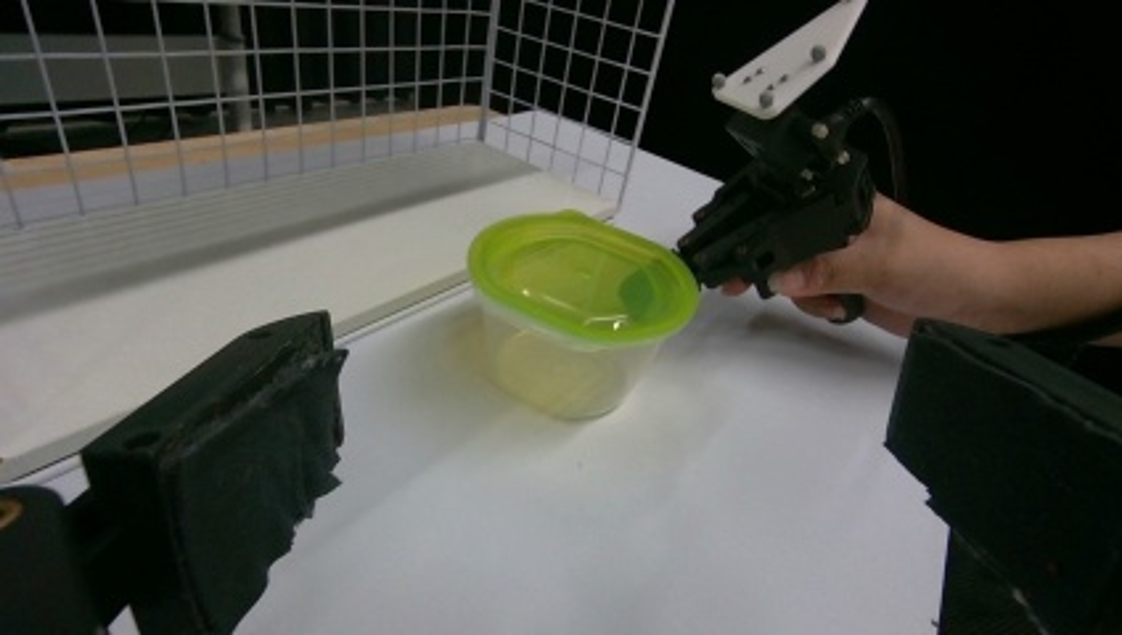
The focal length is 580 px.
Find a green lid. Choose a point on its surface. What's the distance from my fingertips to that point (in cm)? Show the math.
Where the fingertips would meet: pixel (610, 356), depth ≈ 11.4 cm
Green lid: pixel (583, 276), depth ≈ 30.6 cm
Ahead = object depth - fingertip depth = 30.6 - 11.4 = 19.2 cm
Right of the fingertips ≈ 0.2 cm
Down from the fingertips ≈ -3.0 cm
Total distance = √(ahead² + right² + down²) = √(19.2² + 0.2² + (-3.0)²) = 19.4 cm
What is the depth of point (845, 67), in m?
0.651
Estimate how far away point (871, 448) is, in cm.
29.6
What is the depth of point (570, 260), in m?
0.304
